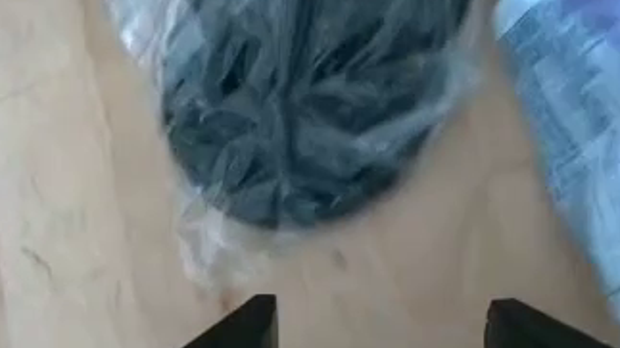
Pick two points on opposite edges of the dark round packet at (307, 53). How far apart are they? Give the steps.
True size: about 8.5 cm
Edges: (157, 98), (477, 3)
Apparent size = sqrt((477 - 157)^2 + (98 - 3)^2) = 334 px
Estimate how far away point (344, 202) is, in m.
0.14
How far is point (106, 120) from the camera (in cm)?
17.9
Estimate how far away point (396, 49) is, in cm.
13.7
